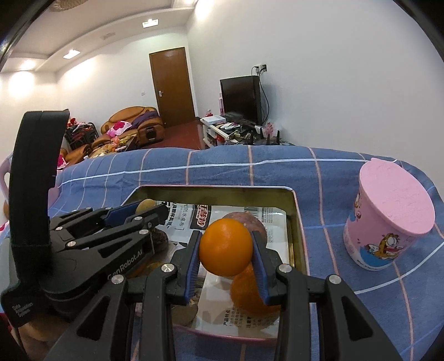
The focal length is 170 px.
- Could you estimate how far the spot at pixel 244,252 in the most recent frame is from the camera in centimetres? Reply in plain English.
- 9.5 cm, roughly.
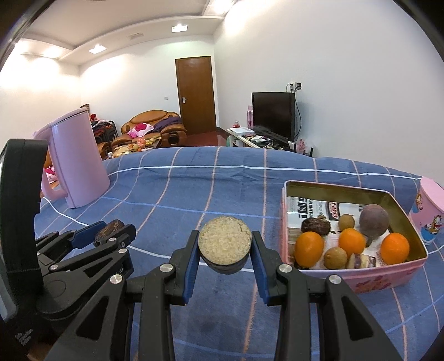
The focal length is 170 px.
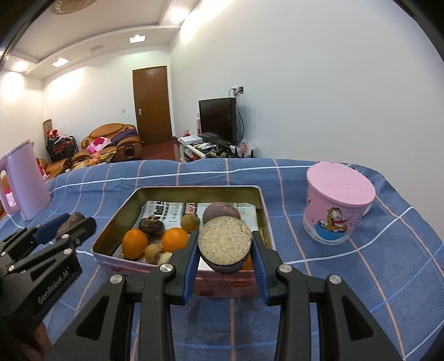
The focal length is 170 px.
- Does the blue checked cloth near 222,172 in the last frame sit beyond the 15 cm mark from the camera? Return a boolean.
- true
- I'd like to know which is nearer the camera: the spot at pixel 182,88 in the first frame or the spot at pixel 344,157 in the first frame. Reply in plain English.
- The spot at pixel 344,157 in the first frame, I think.
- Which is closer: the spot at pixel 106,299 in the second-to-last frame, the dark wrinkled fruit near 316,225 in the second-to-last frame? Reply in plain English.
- The spot at pixel 106,299 in the second-to-last frame is nearer the lens.
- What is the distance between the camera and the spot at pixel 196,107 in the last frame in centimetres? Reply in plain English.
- It's 246.6 cm away.
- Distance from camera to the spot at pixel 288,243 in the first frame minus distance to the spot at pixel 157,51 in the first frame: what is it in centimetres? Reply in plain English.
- About -265.0 cm.
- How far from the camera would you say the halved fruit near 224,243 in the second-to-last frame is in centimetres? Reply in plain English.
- The camera is 9.6 cm from the halved fruit near 224,243 in the second-to-last frame.
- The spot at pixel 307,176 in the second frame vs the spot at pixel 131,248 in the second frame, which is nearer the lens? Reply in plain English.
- The spot at pixel 131,248 in the second frame is the nearer one.
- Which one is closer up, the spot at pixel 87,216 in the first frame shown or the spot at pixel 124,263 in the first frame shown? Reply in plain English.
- Closer: the spot at pixel 124,263 in the first frame shown
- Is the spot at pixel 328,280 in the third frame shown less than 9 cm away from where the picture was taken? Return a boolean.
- true
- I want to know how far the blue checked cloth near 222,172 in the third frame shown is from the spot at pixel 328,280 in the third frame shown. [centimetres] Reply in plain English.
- ~25.4 cm
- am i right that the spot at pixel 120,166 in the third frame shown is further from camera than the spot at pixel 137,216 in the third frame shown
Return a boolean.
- true
